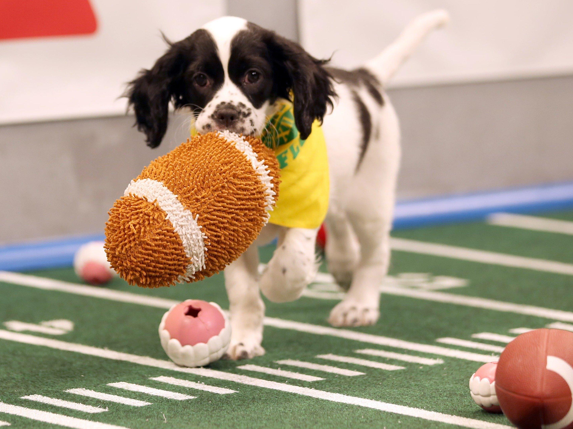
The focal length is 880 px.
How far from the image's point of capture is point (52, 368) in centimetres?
290

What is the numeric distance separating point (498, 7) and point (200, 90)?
363 centimetres

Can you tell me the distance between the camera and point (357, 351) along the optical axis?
3.04 metres

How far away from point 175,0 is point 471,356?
10.1 ft

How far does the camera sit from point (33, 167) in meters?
5.12

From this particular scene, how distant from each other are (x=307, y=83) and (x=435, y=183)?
3375 millimetres

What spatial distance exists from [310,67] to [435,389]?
1067 millimetres

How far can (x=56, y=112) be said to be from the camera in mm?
5062

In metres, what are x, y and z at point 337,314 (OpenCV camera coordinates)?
(0.20, 0.39, 3.43)

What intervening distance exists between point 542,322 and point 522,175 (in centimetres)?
301

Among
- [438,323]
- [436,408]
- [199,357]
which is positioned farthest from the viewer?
[438,323]

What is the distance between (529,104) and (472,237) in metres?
1.40

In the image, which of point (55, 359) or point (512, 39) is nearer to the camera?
point (55, 359)

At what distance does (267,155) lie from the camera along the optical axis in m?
2.63

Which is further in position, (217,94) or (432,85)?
(432,85)

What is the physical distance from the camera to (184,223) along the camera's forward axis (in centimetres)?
237

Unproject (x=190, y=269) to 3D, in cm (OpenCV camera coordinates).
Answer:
(-26, 15, 241)

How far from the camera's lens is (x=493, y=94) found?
5954mm

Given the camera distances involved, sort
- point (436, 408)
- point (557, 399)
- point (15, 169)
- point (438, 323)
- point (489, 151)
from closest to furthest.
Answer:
point (557, 399) → point (436, 408) → point (438, 323) → point (15, 169) → point (489, 151)

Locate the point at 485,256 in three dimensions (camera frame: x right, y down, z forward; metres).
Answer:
(1.05, 0.22, 4.62)

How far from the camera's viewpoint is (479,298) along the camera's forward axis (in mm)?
3767

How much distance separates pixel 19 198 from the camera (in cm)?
514

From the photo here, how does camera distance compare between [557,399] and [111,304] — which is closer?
[557,399]
